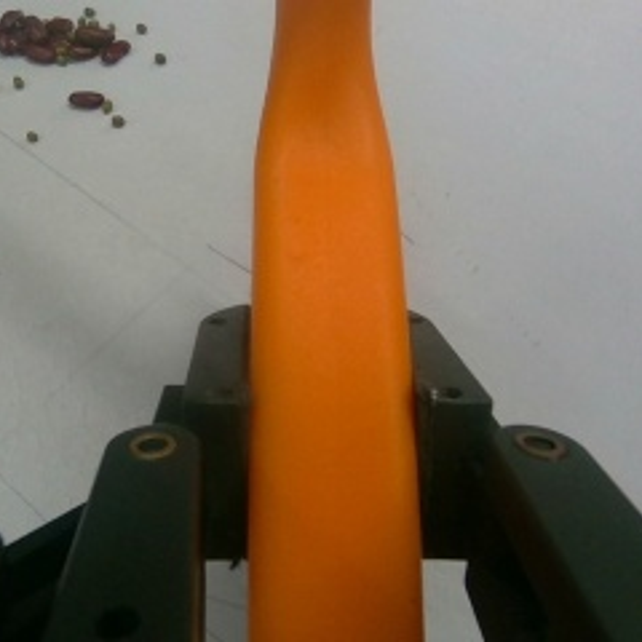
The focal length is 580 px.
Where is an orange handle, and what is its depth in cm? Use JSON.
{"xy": [335, 520], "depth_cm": 7.4}
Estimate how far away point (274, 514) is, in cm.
7.5
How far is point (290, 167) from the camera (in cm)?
9.6
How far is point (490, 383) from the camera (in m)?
0.197
